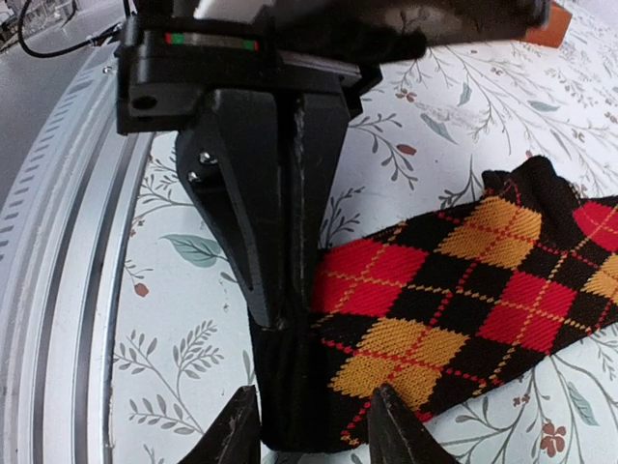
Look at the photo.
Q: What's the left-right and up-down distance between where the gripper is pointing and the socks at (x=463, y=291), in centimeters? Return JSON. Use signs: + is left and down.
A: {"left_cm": -6, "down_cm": -1}
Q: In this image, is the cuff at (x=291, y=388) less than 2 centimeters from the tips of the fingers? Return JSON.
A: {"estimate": true}
